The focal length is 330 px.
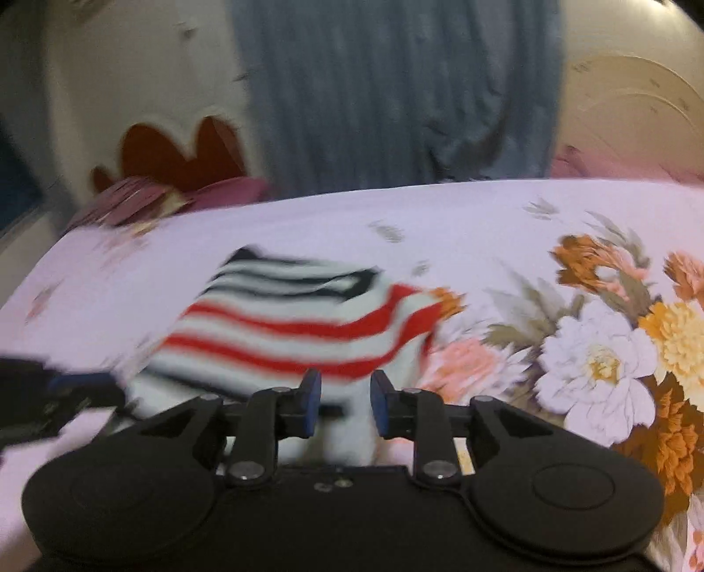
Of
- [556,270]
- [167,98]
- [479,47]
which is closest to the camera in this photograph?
[556,270]

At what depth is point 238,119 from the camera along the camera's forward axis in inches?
57.01

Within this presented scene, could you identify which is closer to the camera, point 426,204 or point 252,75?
point 426,204

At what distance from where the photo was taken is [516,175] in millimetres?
1241

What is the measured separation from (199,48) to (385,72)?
3.299ft

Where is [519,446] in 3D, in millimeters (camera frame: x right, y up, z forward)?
(38, -33, 60)

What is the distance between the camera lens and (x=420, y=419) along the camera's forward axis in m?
0.08

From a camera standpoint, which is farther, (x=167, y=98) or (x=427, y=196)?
(x=167, y=98)

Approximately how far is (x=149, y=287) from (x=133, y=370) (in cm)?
16.4

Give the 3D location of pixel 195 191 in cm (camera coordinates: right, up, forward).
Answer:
(-87.5, 62.7, 168.3)

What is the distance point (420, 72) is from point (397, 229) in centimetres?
116.2

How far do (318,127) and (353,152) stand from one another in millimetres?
206

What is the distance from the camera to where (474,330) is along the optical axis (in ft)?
0.86

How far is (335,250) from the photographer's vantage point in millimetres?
394

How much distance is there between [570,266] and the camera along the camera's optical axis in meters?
0.29

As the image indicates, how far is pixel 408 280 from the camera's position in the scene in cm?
32.8

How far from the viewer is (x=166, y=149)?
1.57 m

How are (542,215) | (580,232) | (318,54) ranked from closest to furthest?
(580,232)
(542,215)
(318,54)

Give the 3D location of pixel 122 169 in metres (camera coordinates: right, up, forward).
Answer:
(-1.493, 0.866, 1.676)

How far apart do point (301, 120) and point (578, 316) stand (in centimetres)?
149.0

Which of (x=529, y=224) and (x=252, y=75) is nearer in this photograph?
(x=529, y=224)

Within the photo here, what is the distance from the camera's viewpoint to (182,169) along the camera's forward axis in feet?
5.35

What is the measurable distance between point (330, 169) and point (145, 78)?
4.285 feet
